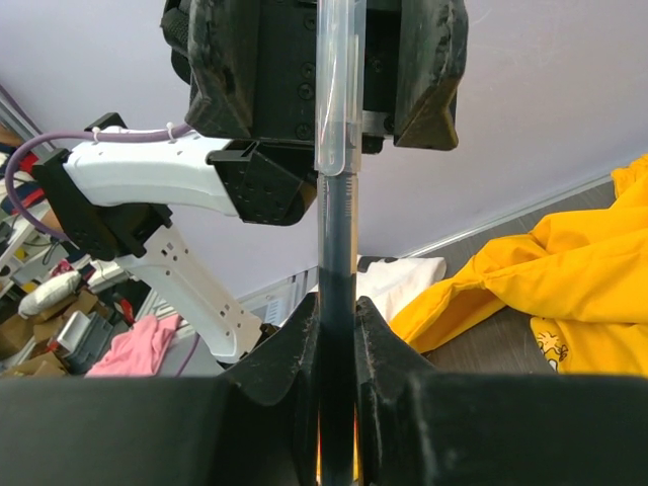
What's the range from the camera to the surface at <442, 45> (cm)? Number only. 9.0
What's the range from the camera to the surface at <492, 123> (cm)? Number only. 71.5
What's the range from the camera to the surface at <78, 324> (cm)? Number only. 305.3
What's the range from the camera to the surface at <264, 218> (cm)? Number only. 31.1
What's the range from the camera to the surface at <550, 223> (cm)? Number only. 55.0
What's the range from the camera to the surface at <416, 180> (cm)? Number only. 78.5
